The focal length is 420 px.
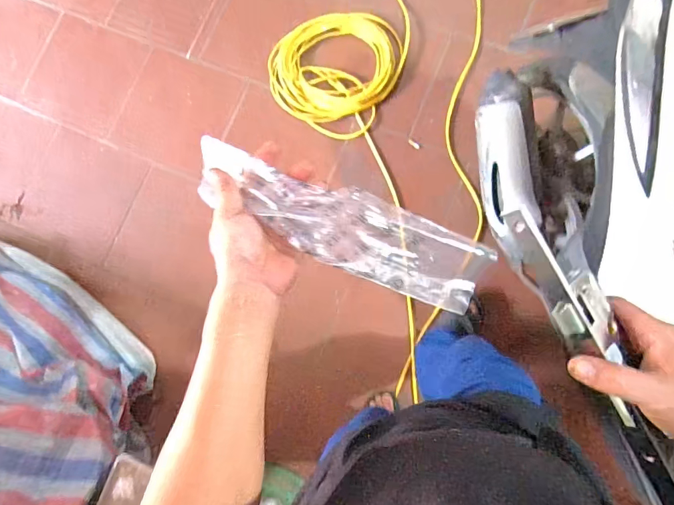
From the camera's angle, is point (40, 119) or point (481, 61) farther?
point (40, 119)

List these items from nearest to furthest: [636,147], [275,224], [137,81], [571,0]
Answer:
[275,224], [636,147], [571,0], [137,81]

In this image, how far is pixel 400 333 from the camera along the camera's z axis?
4.231ft

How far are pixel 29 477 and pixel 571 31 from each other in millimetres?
1579

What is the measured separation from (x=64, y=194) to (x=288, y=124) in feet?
2.83

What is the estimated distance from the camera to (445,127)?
1.33 m

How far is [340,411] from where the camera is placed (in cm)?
127.4

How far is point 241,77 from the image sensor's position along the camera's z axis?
56.73 inches

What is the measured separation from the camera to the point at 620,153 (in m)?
0.67

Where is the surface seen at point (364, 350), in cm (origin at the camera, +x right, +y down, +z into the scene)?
(8.7, 30.7, 130.3)

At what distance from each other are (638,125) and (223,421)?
699 millimetres

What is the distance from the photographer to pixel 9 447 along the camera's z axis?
3.310 feet

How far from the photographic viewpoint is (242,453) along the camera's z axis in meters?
0.34

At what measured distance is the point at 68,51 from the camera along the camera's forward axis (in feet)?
4.92

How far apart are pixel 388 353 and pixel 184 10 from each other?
1.44 m

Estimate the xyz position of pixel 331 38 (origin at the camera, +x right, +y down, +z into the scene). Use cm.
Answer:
(-1.7, -72.5, 140.7)

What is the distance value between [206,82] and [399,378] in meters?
1.19

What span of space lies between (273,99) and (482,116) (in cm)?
76.5

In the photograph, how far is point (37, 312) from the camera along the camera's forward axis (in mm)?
1323

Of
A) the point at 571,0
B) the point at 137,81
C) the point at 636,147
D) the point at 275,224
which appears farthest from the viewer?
the point at 137,81

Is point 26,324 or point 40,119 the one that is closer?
point 26,324

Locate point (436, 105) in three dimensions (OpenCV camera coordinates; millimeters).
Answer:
(324, -478, 1349)

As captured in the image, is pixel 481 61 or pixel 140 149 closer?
pixel 481 61
